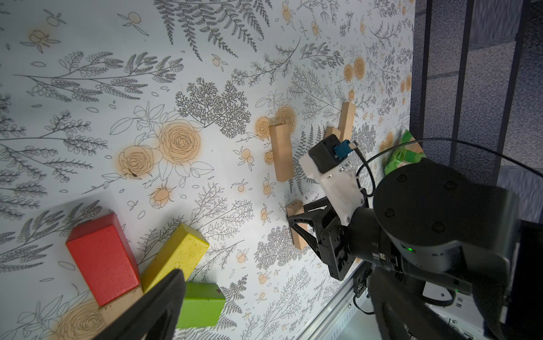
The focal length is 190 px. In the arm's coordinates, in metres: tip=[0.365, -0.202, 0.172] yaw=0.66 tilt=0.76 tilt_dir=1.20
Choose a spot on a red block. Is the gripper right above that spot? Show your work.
Red block: pixel (97, 243)
Spot straight below the gripper: (188, 206)
Offset right in the picture ≈ -0.074 m
Offset up in the picture ≈ -0.007 m
Picture right, in the arm's axes = (cos(yaw), sin(yaw)) = (cos(0.66), sin(0.66)) = (0.790, 0.613)
Picture up, in the arm's axes = (-sin(yaw), cos(yaw)) = (-0.613, 0.790)
Move = offset right · picture right + offset up · picture up = -0.074 · (0.790, 0.613) + (-0.007) · (-0.613, 0.790) = (-0.054, -0.051) m
Target = tip + move = (0.365, -0.202) + (-0.054, -0.051) = (0.311, -0.253) m
Length of the move = √((-0.054)² + (-0.051)²) = 0.074 m
Lined up (within 0.02 m)? 0.074 ≥ 0.02, so no
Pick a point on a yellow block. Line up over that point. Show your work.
Yellow block: pixel (181, 253)
Spot straight below the gripper: (188, 206)
Offset right in the picture ≈ -0.016 m
Offset up in the picture ≈ -0.035 m
Picture right, in the arm's axes = (cos(yaw), sin(yaw)) = (cos(0.66), sin(0.66)) = (0.790, 0.613)
Picture up, in the arm's axes = (-sin(yaw), cos(yaw)) = (-0.613, 0.790)
Move = offset right · picture right + offset up · picture up = -0.016 · (0.790, 0.613) + (-0.035) · (-0.613, 0.790) = (0.009, -0.037) m
Target = tip + move = (0.365, -0.202) + (0.009, -0.037) = (0.374, -0.239) m
Length of the move = √(0.009² + (-0.037)²) = 0.038 m
Lined up before the move (within 0.02 m)? 0.038 ≥ 0.02, so no
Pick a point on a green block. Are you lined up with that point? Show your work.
Green block: pixel (204, 301)
Spot straight below the gripper: (188, 206)
Offset right in the picture ≈ 0.004 m
Offset up in the picture ≈ -0.094 m
Picture right, in the arm's axes = (cos(yaw), sin(yaw)) = (cos(0.66), sin(0.66)) = (0.790, 0.613)
Picture up, in the arm's axes = (-sin(yaw), cos(yaw)) = (-0.613, 0.790)
Move = offset right · picture right + offset up · picture up = 0.004 · (0.790, 0.613) + (-0.094) · (-0.613, 0.790) = (0.061, -0.072) m
Target = tip + move = (0.365, -0.202) + (0.061, -0.072) = (0.426, -0.274) m
Length of the move = √(0.061² + (-0.072)²) = 0.094 m
Lined up (within 0.02 m)? 0.094 ≥ 0.02, so no
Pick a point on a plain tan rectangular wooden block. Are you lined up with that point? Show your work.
Plain tan rectangular wooden block: pixel (280, 133)
Spot straight below the gripper: (188, 206)
Offset right in the picture ≈ 0.115 m
Offset up in the picture ≈ 0.077 m
Picture right, in the arm's axes = (cos(yaw), sin(yaw)) = (cos(0.66), sin(0.66)) = (0.790, 0.613)
Picture up, in the arm's axes = (-sin(yaw), cos(yaw)) = (-0.613, 0.790)
Move = offset right · picture right + offset up · picture up = 0.115 · (0.790, 0.613) + 0.077 · (-0.613, 0.790) = (0.044, 0.131) m
Target = tip + move = (0.365, -0.202) + (0.044, 0.131) = (0.409, -0.071) m
Length of the move = √(0.044² + 0.131²) = 0.138 m
Lined up (within 0.02 m)? 0.138 ≥ 0.02, so no
